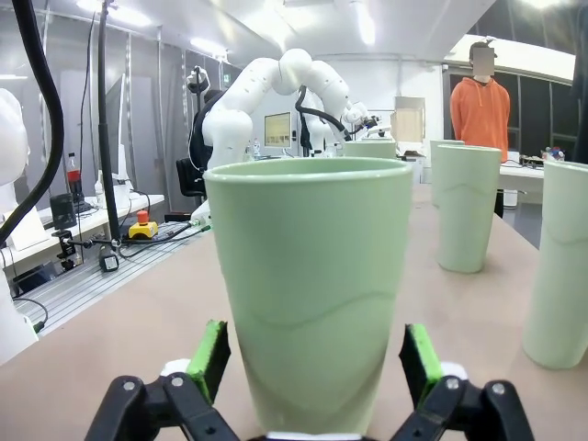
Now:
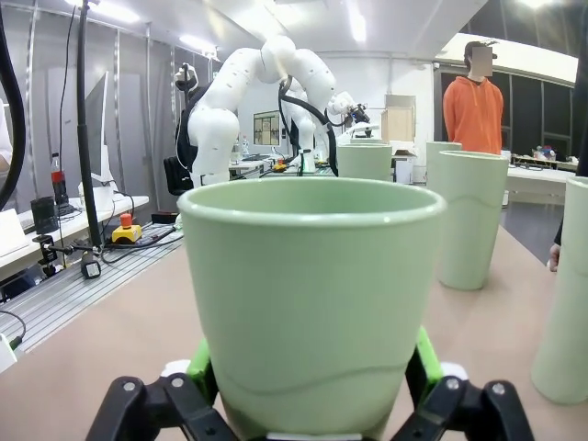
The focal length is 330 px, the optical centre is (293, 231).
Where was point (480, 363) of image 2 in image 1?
[474, 333]
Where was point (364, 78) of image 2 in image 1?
[373, 80]
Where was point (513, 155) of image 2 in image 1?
[522, 156]
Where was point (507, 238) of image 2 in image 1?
[505, 228]
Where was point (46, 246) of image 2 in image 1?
[65, 240]
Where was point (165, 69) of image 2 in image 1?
[176, 72]
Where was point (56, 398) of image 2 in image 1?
[86, 363]
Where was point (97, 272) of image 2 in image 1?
[115, 265]
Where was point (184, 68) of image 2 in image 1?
[196, 71]
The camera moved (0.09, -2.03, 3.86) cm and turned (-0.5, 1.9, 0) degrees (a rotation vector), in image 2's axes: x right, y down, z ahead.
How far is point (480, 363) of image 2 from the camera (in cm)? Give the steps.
Match in image 1: (474, 333)
Lens distortion: too large to triangulate
Depth ≈ 24.0 cm
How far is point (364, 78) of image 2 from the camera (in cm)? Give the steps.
Match in image 1: (373, 80)
Lens distortion: too large to triangulate
Depth ≈ 547.9 cm
